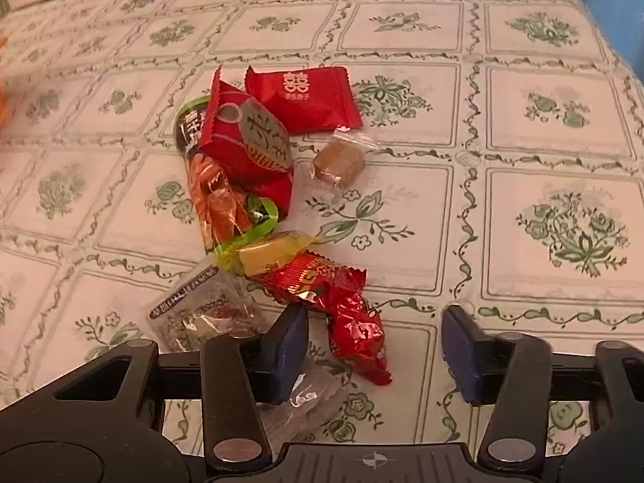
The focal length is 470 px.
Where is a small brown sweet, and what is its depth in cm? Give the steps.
Pixel: (338, 164)
Endpoints: (318, 153), (361, 172)
Size in pixels = √((361 − 318)² + (172 − 153)²) = 47 px
Actual size ≈ 2.4 cm
Depth = focal length × actual size / size in pixels = 470 × 2.4 / 47 = 24.0 cm
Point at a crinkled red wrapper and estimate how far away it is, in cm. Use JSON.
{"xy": [356, 331], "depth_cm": 16.4}
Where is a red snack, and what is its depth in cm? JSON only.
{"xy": [311, 99], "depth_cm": 25.1}
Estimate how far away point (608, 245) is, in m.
0.193
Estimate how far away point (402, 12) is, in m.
0.337
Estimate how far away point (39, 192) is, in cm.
25.8
